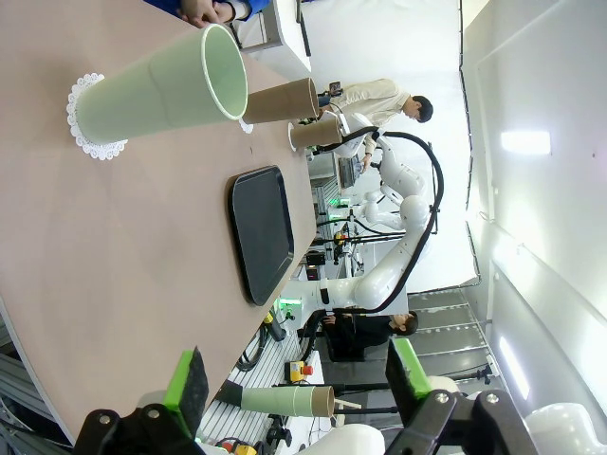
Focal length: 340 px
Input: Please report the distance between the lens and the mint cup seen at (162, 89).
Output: Its depth is about 24.3cm.
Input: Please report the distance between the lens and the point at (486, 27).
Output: Its depth is about 270.4cm.
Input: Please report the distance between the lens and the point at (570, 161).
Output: Its depth is about 194.5cm.
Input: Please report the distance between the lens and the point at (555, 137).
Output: Its depth is about 209.4cm.
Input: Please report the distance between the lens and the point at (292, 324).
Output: Its depth is about 125.3cm.
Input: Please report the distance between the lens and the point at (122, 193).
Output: Its depth is about 34.8cm.
